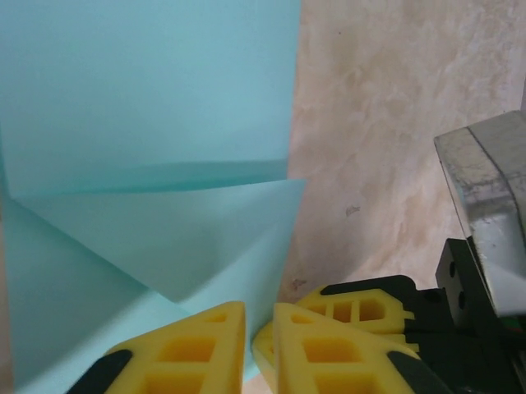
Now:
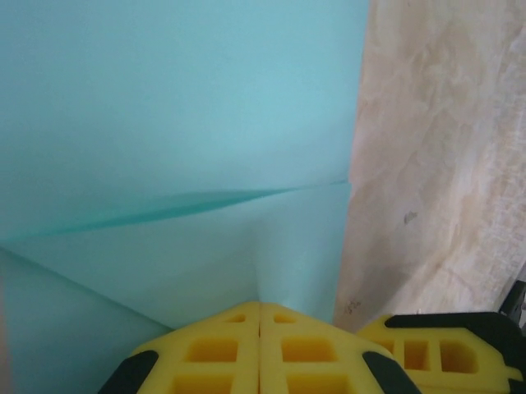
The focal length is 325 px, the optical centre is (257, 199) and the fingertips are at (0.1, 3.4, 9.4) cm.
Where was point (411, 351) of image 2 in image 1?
[339, 311]
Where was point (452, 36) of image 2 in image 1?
[384, 59]
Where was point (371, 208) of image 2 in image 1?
[312, 199]
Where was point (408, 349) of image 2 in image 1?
[336, 309]
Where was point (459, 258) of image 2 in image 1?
[407, 254]
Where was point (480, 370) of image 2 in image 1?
[386, 316]
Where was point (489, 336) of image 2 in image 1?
[395, 292]
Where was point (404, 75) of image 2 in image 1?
[339, 89]
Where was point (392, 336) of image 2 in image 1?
[325, 301]
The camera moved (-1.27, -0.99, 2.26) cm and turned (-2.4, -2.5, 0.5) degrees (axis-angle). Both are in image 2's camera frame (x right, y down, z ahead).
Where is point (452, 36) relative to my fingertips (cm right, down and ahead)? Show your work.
Same point in image 1: (384, 59)
Lens distortion: small
With the camera's turn undone = (384, 59) rotated by (2.4, 2.5, -0.5) degrees = (402, 39)
Disparity in x = 402 − 452 = -50 px
Pixels from centre = 402 − 257 = 145 px
Depth = (focal length × move right − pixels from centre × move ahead) / disparity = (325 × (-1.27) − 145 × 2.26) / (-50) = (-412.75 − 327.7) / (-50) = -740.45 / (-50) = 14.8 cm
Right of the camera ≈ 9.0 cm
Down from the camera ≈ -7.6 cm
From the fingertips = (right, down, depth) − fingertips = (9.0, -7.6, 14.8) − (0.1, 3.4, 9.4) = (8.9, -11.0, 5.4) cm
Between the fingers? no
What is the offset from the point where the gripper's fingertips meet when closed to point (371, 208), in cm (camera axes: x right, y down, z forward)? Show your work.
Same point in image 1: (312, 199)
Lens distortion: small
With the camera's turn undone = (312, 199) rotated by (2.4, 2.5, -0.5) degrees = (327, 185)
Disparity in x = 327 − 371 = -44 px
Pixels from centre = 327 − 257 = 70 px
Depth = (focal length × move right − pixels from centre × move ahead) / disparity = (325 × (-1.27) − 70 × 2.26) / (-44) = (-412.75 − 158.2) / (-44) = -570.95 / (-44) = 13.0 cm
Right of the camera = (x − centre x) × depth / focal length = (371 − 257) × 13.0 / 325 = 4.6 cm
Down from the camera = (y − centre y) × depth / focal length = (208 − 199) × 13.0 / 325 = 0.4 cm
From the fingertips = (right, down, depth) − fingertips = (4.6, 0.4, 13.0) − (0.1, 3.4, 9.4) = (4.5, -3.0, 3.6) cm
Between the fingers? no
